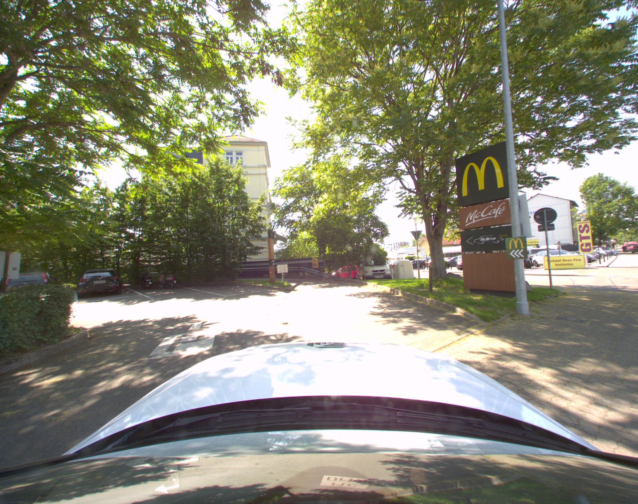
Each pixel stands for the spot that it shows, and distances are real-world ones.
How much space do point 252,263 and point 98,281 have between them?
10.2 metres

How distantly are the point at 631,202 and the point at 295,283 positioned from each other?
69.6 metres

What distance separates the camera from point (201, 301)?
10361mm

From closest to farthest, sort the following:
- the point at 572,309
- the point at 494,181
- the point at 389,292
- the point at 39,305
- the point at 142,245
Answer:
the point at 39,305 → the point at 572,309 → the point at 494,181 → the point at 389,292 → the point at 142,245

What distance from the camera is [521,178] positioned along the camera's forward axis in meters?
7.76

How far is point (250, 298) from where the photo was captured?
10686 mm

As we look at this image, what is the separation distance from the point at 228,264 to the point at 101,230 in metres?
10.5

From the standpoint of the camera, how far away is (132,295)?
13.4 m

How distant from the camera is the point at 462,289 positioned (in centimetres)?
830

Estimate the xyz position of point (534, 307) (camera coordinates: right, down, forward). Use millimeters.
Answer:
(5378, 1436, 6089)

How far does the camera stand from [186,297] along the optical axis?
11.8 meters

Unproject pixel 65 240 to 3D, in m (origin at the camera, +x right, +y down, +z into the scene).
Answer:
(-6.46, -0.24, 5.98)

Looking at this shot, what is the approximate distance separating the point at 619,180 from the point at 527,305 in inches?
3024

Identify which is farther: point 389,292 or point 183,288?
point 183,288

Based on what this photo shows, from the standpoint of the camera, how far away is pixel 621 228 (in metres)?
47.0

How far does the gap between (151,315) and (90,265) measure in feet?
45.0

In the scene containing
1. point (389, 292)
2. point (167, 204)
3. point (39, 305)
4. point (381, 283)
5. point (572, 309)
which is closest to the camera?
point (39, 305)

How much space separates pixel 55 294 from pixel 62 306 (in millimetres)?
246

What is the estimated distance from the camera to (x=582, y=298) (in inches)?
278

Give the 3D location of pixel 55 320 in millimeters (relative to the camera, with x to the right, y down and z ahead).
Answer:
(-5106, 1304, 4538)

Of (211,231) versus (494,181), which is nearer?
(494,181)

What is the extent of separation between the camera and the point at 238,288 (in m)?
14.5
